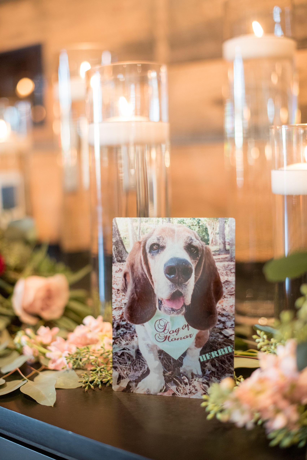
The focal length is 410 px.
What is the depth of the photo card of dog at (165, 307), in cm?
37.2
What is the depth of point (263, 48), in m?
0.516
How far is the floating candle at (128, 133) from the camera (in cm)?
46.5
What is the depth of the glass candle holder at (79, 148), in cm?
72.6
